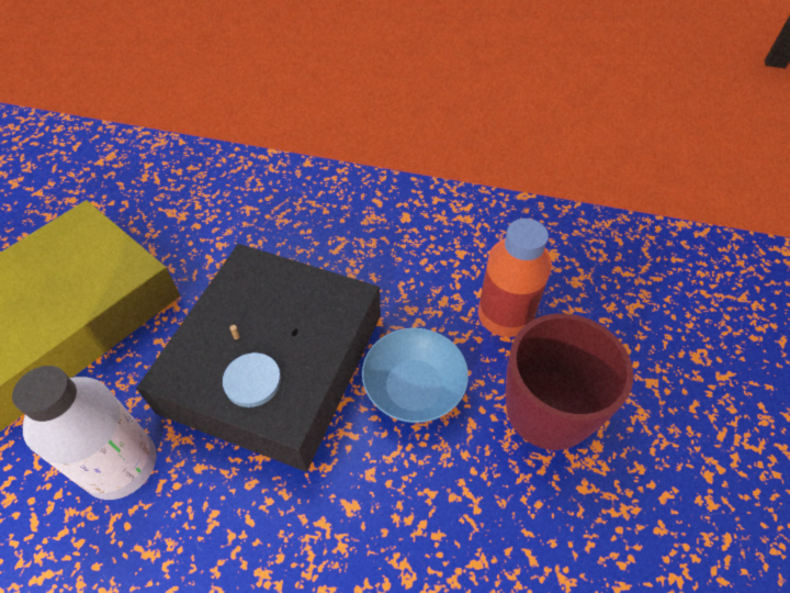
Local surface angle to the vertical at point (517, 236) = 89°
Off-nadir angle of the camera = 36°
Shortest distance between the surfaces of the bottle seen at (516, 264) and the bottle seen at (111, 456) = 11.0 inches
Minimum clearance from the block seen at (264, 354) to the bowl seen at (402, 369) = 0.4 inches
